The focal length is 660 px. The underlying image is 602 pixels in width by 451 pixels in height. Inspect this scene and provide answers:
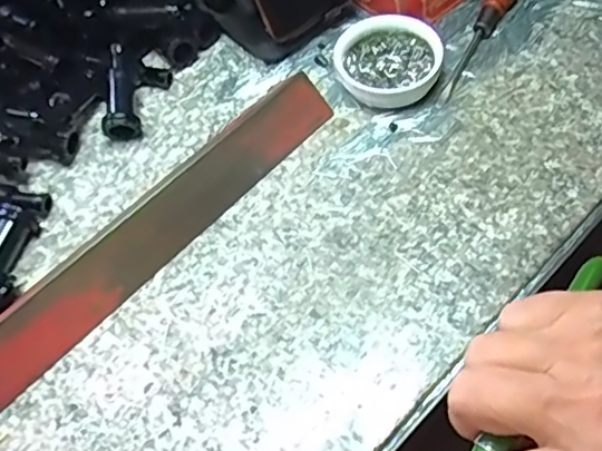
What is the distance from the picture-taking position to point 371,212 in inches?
16.05

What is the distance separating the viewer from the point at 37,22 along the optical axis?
47.6 centimetres

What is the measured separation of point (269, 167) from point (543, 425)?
0.878 feet

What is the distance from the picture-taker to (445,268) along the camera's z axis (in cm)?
37.6

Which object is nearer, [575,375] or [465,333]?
[575,375]

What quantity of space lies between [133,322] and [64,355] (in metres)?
0.040

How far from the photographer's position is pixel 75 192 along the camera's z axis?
0.453 meters

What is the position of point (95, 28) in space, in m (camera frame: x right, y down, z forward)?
(-0.144, -0.142, 0.493)

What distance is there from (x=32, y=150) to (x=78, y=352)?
0.151m

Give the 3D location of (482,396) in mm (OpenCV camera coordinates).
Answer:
(62, 59, 222)

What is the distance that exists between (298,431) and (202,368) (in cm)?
6.5

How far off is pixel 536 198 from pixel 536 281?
0.186 feet

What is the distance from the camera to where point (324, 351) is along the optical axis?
364mm

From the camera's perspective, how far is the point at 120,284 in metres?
0.403

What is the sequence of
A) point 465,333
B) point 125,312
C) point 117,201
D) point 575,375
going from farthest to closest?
point 117,201
point 125,312
point 465,333
point 575,375

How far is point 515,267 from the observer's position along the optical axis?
370 millimetres

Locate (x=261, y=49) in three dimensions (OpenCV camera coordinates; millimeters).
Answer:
(-28, -130, 491)

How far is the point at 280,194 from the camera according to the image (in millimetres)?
426

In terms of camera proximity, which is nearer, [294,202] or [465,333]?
[465,333]

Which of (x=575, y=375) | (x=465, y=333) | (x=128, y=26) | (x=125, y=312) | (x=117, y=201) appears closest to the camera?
(x=575, y=375)

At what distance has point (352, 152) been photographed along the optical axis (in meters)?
0.435

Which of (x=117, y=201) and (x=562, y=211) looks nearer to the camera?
(x=562, y=211)

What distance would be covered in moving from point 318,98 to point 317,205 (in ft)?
0.268
